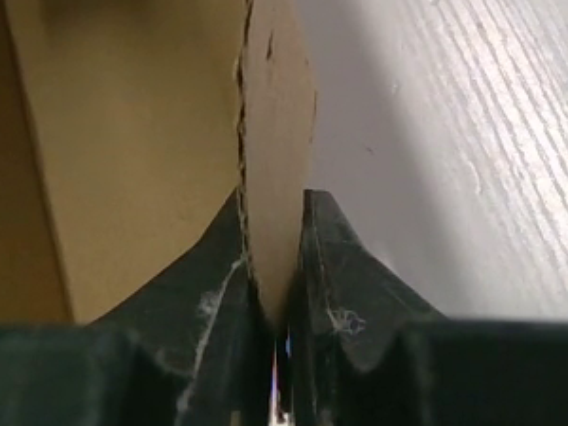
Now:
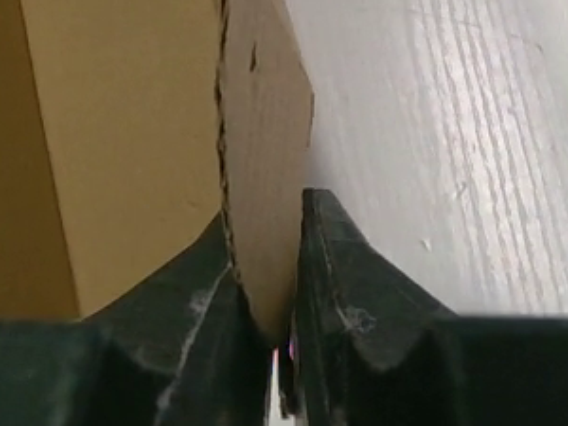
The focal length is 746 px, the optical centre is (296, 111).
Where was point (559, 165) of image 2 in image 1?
[490, 42]
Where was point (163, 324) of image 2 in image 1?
on the gripper
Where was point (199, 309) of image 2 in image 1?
on the gripper
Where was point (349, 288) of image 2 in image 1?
on the gripper
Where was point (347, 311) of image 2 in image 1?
on the gripper
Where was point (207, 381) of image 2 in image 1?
on the gripper
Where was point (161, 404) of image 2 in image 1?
on the gripper
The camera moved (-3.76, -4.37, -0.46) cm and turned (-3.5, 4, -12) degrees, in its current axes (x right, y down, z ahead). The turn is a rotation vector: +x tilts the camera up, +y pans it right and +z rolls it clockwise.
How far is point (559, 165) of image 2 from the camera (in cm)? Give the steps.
In image 1: (490, 42)
Lens distortion: small
Corrected for the turn = (490, 42) rotated by (3.5, -4, 12) degrees = (451, 34)
Parallax in y = 34 - 165 = -131 px
Pixels from centre = 34 - 111 = -77 px
Depth = (focal length * move down - pixels from centre * move ahead) / parallax = (746 * (-4.37) - (-77) * (-0.46)) / (-131) = (-3260.02 - 35.42) / (-131) = -3295.44 / (-131) = 25.2 cm
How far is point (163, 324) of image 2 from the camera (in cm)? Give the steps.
In image 1: it moves with the camera, so can't triangulate
Estimated depth: about 7.8 cm
